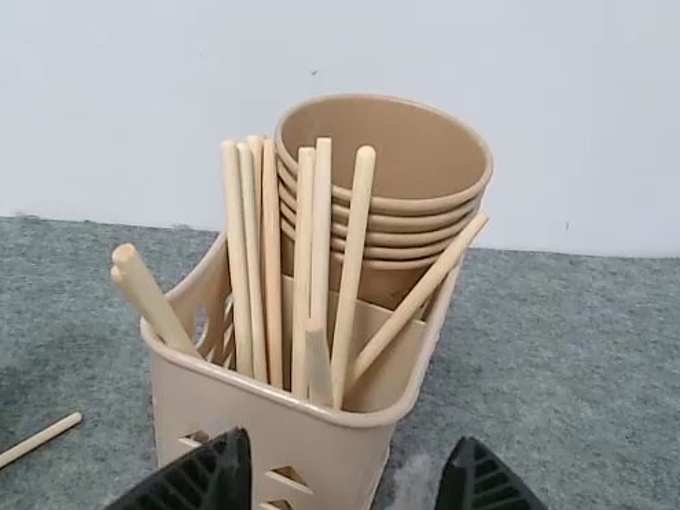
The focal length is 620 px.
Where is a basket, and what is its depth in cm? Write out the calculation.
Location: (298, 455)
Edges: (152, 393), (380, 475)
Size in pixels = √((380 − 152)² + (475 − 393)²) = 242 px
Actual size ≈ 6.9 cm
Distance from the camera = focal length × actual size / size in pixels = 620 × 6.9 / 242 = 17.7 cm
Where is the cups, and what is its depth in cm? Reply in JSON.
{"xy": [388, 171], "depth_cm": 24.9}
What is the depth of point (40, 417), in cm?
33.2
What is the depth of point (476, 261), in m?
0.50
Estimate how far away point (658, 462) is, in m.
0.36
